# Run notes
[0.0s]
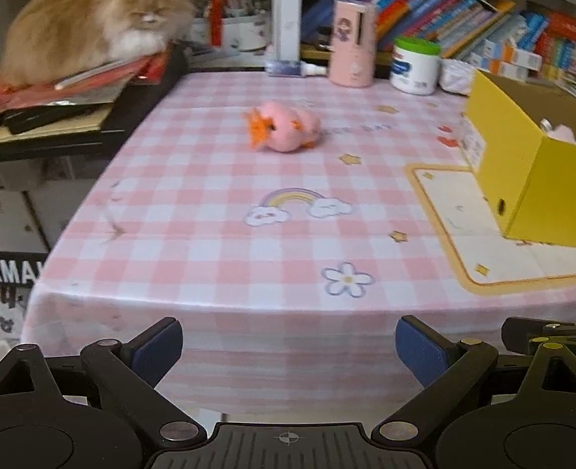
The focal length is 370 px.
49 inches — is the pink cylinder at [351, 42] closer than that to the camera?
yep
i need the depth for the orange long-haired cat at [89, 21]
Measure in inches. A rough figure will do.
Looks like 21 inches.
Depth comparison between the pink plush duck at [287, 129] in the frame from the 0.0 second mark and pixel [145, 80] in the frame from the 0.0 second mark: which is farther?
Pixel [145, 80] in the frame from the 0.0 second mark is deeper.
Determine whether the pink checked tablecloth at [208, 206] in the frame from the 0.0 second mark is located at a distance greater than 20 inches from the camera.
nope
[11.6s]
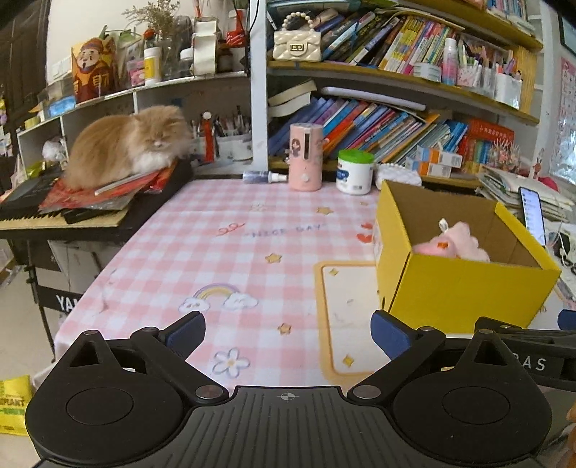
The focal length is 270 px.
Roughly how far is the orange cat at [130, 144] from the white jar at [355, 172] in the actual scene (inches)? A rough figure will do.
About 22 inches apart.
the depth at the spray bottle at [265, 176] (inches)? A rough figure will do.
27 inches.
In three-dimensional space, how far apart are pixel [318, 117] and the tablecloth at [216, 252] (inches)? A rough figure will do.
They're about 20 inches apart.
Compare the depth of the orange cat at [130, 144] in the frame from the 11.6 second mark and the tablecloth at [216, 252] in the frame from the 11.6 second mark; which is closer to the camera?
It looks like the tablecloth is nearer.
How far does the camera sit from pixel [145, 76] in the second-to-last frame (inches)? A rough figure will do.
Looks like 22 inches.
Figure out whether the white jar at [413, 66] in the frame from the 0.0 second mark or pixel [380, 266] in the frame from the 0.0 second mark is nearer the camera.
Pixel [380, 266] in the frame from the 0.0 second mark, it seems.
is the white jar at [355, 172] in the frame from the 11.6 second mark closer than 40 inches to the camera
yep
